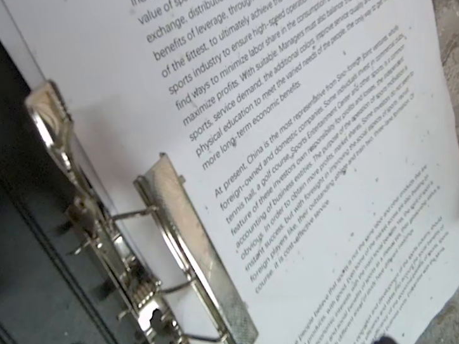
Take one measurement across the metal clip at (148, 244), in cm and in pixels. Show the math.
Physical size ~ 3.2 cm
Endpoints: (101, 268), (199, 219)
Size in pixels = sqrt((199 - 101)**2 + (268 - 219)**2) = 110 px
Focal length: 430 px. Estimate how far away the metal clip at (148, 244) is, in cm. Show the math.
Distance = focal length * physical size / size in pixels = 430 * 3.2 / 110 = 12.5 cm
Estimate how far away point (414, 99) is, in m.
0.240
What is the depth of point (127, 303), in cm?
13.0
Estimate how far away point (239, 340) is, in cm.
15.0
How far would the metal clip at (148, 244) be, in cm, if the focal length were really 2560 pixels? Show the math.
Distance = focal length * physical size / size in pixels = 2560 * 3.2 / 110 = 74.5 cm
